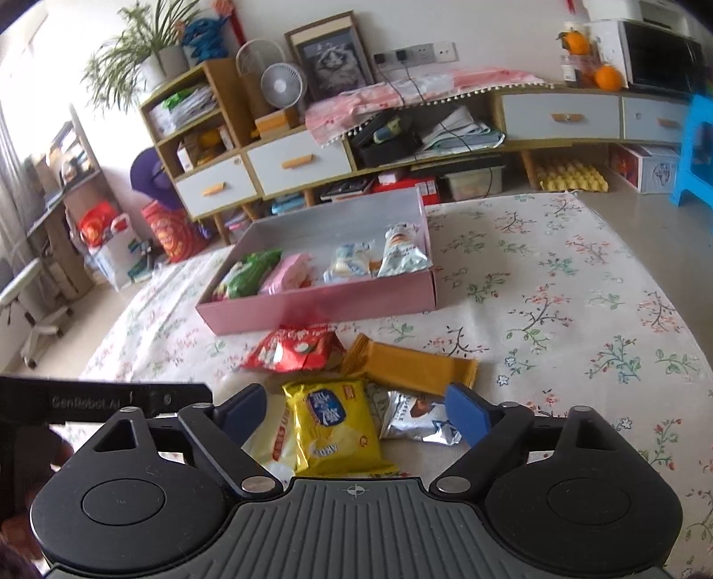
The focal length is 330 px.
The estimated depth of the surface at (518,386) from the camera is twenty-one centimetres.
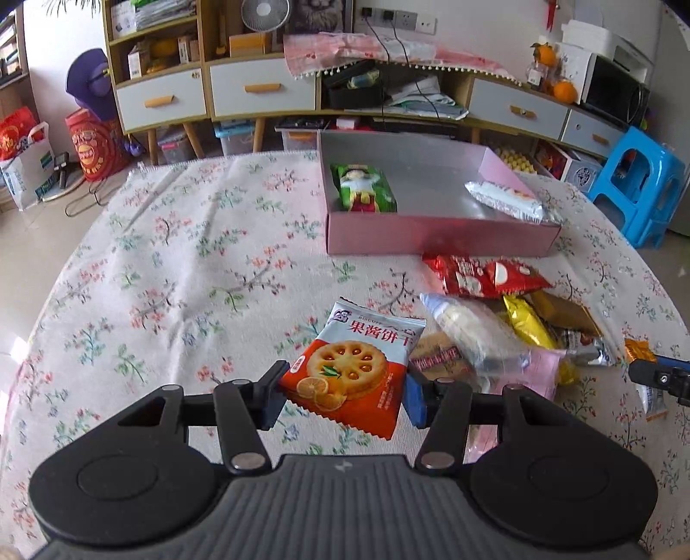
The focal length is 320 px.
The estimated depth of the surface at (294,337) from the camera is twenty-two centimetres.
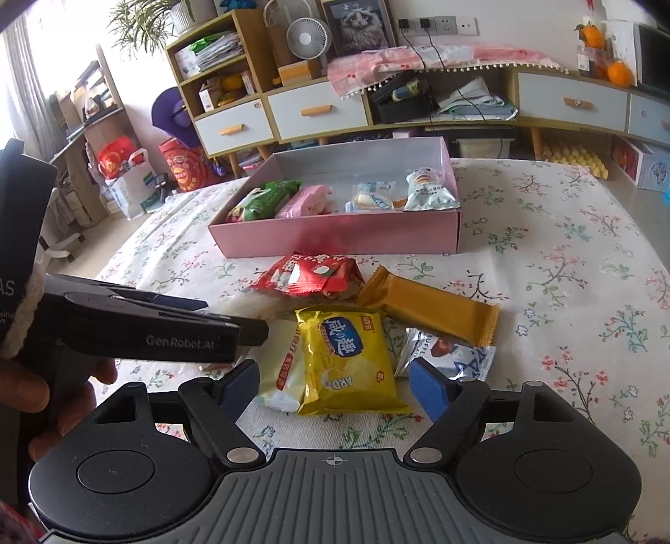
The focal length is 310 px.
The estimated depth of the surface at (495,195) from the camera is thirty-one centimetres.
